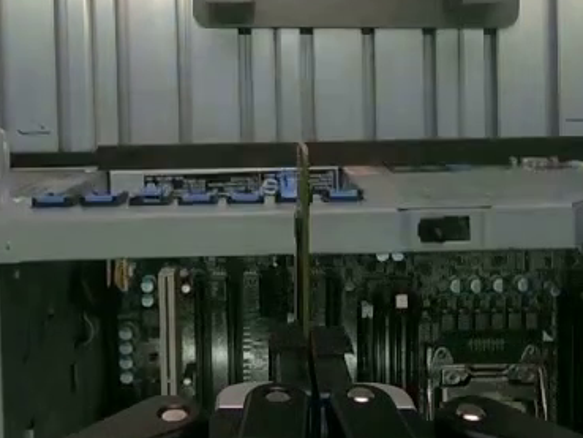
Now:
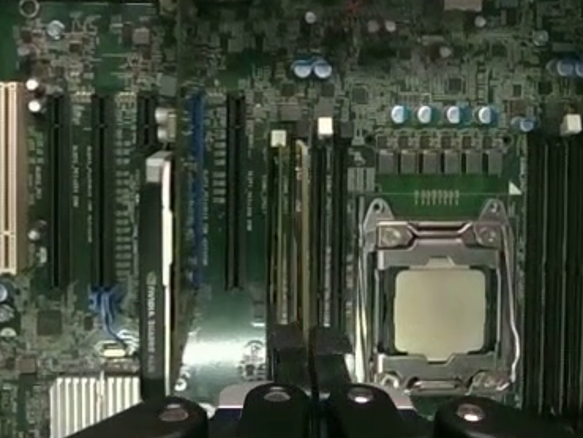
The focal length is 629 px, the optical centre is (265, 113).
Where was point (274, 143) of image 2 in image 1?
[363, 314]
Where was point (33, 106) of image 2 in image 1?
[185, 289]
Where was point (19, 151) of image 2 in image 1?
[176, 318]
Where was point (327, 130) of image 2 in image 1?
[403, 305]
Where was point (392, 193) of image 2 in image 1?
[452, 343]
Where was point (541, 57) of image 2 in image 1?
hidden
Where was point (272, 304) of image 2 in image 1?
hidden
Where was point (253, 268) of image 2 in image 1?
hidden
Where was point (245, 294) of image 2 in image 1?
hidden
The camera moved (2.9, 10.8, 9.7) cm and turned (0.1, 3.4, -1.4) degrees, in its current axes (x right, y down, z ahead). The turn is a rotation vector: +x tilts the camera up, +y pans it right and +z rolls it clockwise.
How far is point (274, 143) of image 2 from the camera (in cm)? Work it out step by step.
In image 1: (363, 314)
Lens distortion: small
Corrected for the turn = (363, 314) rotated by (-0.1, -3.4, 1.4) degrees = (320, 316)
Shift in y = 316 − 143 = 173 px
Pixels from centre = 316 − 113 = 203 px
Depth = (focal length × move down − pixels from centre × move ahead) ÷ shift = (629 × 10.8 − 203 × 9.7) ÷ 173 = (6793.2 − 1969.1) ÷ 173 = 4824.1 ÷ 173 = 27.9 cm
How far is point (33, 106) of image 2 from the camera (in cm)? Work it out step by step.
In image 1: (185, 289)
Lens distortion: small
Corrected for the turn = (185, 289) rotated by (-0.1, -3.4, 1.4) degrees = (142, 289)
Shift in y = 289 − 106 = 183 px
Pixels from centre = 289 − 113 = 176 px
Depth = (focal length × move down − pixels from centre × move ahead) ÷ shift = (629 × 10.8 − 176 × 9.7) ÷ 183 = (6793.2 − 1707.2) ÷ 183 = 5086 ÷ 183 = 27.8 cm
